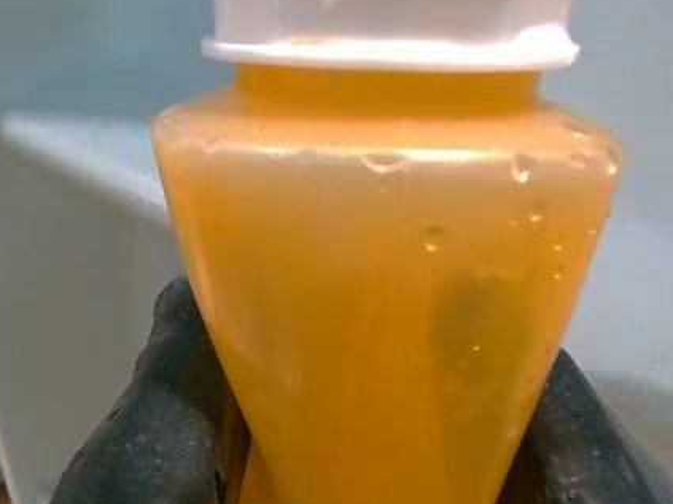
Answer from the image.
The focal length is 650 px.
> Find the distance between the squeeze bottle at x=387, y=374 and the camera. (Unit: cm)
Depth: 5.7 centimetres.
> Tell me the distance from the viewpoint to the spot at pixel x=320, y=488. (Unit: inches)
I'd say 2.5 inches.
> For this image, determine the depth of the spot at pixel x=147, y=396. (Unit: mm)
Depth: 60 millimetres.
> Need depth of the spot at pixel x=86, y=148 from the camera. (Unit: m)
Somewhere near 0.191 metres.
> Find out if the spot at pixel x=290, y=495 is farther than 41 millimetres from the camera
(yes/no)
Yes
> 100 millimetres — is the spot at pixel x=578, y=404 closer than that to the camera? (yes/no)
Yes
